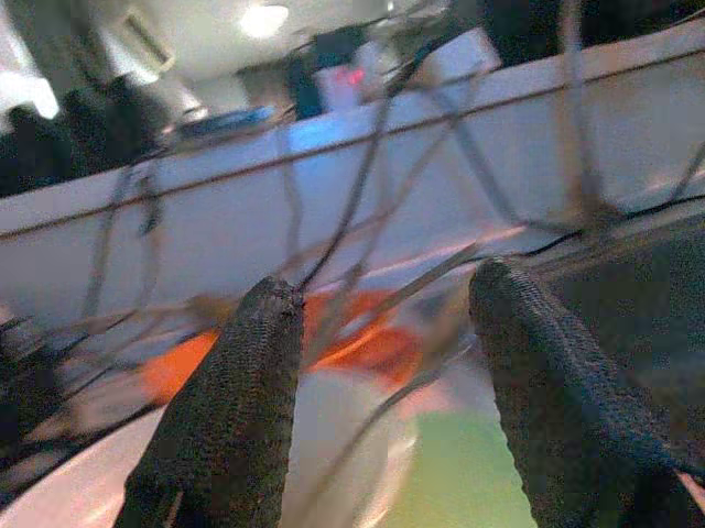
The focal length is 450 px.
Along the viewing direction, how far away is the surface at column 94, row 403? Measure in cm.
43.6cm
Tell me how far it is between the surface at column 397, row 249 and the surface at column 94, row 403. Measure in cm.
36.3cm
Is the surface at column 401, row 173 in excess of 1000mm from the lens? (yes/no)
no
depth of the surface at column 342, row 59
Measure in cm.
55.3cm
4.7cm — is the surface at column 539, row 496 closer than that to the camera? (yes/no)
no
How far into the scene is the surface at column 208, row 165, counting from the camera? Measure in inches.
19.4in
